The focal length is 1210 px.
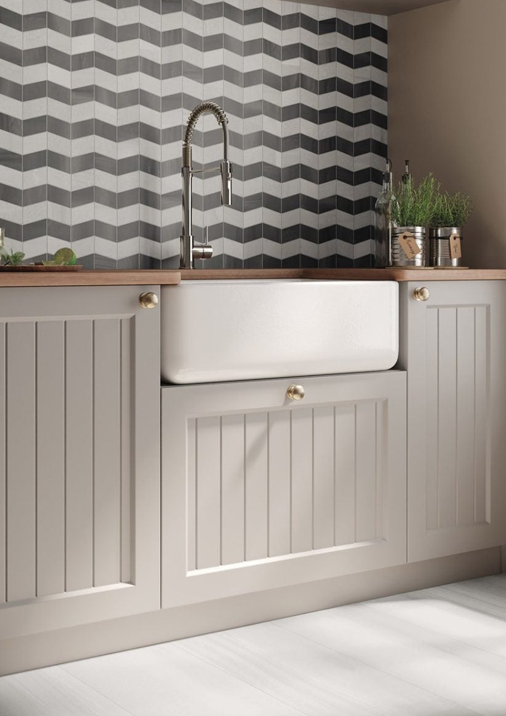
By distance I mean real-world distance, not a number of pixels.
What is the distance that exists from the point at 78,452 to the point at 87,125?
3.74 feet

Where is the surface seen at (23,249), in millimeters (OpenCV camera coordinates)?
(-659, -306, 3498)

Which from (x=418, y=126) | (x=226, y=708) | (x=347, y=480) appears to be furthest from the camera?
(x=418, y=126)

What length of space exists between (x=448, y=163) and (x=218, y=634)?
1770mm

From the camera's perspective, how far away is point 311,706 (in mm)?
2612

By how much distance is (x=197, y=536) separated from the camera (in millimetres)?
3093

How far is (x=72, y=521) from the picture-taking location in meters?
2.88

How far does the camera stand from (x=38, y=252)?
11.6 feet

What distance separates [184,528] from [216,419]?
29 cm

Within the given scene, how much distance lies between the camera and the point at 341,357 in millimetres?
3316

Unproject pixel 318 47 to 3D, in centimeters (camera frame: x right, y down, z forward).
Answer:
(22, -102, 411)

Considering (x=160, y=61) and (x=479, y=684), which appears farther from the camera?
(x=160, y=61)

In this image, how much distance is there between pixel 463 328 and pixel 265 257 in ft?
2.37

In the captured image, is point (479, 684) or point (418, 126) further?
point (418, 126)

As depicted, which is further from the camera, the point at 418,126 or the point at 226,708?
the point at 418,126

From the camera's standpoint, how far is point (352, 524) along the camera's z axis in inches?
135

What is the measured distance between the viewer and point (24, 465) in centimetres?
280

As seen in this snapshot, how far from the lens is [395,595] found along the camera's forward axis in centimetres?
356

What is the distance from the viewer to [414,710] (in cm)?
258

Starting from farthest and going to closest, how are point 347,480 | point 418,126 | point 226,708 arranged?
point 418,126
point 347,480
point 226,708

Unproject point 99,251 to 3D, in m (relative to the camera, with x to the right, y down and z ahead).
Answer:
(-0.46, -0.31, 3.61)

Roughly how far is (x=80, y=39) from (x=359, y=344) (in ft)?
3.94

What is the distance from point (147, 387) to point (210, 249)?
0.91 m
